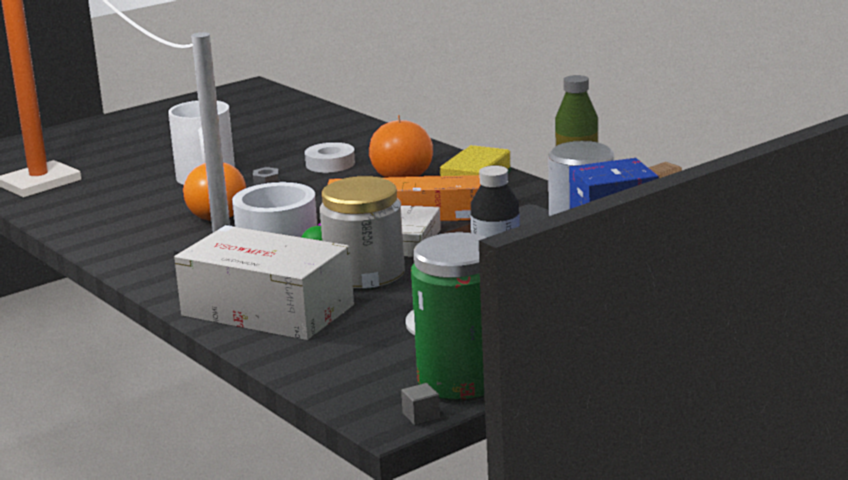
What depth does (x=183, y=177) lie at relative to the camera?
2.040 meters

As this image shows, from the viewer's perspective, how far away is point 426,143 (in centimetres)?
198.8

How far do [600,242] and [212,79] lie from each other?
652 millimetres

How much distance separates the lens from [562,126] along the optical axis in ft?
6.070

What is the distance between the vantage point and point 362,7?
20.693 feet

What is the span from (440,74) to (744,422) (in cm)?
405.3

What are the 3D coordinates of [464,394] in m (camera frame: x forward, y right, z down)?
(1.440, 0.037, 0.142)

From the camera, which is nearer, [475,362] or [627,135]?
[475,362]

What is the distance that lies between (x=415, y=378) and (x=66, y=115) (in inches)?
95.16

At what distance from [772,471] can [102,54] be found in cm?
475.1

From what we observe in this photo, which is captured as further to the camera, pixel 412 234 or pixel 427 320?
pixel 412 234

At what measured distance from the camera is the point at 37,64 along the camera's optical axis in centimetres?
364.0

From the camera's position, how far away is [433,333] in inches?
56.08

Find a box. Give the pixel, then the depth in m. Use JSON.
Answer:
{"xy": [265, 281], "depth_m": 1.586}

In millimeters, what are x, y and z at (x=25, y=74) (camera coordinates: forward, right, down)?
(2008, -512, -213)

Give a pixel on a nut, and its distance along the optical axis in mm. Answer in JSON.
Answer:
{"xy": [265, 176], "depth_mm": 2007}

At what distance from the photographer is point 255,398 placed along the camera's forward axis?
5.014 ft

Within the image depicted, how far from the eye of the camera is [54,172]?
2.070 meters
